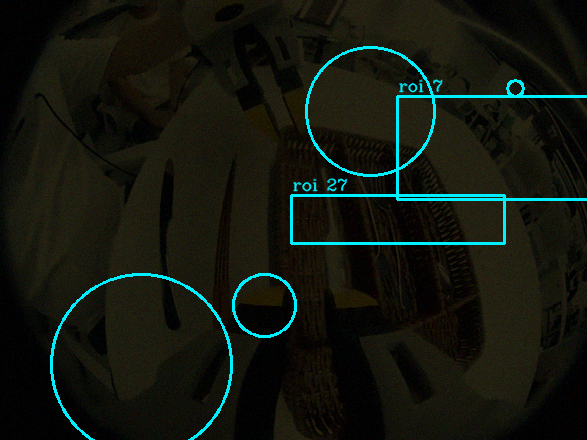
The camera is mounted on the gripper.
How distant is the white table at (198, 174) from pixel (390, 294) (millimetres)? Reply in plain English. About 282 millimeters.
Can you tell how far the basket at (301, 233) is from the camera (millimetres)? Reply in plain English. I'd estimate 213 millimeters.
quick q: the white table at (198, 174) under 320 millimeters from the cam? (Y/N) Y
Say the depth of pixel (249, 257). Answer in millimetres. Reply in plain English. It's about 191 millimeters away.
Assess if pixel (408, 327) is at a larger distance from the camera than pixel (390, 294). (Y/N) N
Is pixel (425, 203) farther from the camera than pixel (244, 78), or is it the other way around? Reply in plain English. Pixel (425, 203) is further.
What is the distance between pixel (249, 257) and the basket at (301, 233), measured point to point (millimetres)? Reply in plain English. Roughly 63 millimeters.
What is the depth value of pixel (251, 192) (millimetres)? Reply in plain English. 233 millimeters, roughly.
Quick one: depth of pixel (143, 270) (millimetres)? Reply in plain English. Its depth is about 150 millimeters.
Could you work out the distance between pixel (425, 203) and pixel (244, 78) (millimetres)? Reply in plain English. Somewhere around 299 millimeters.
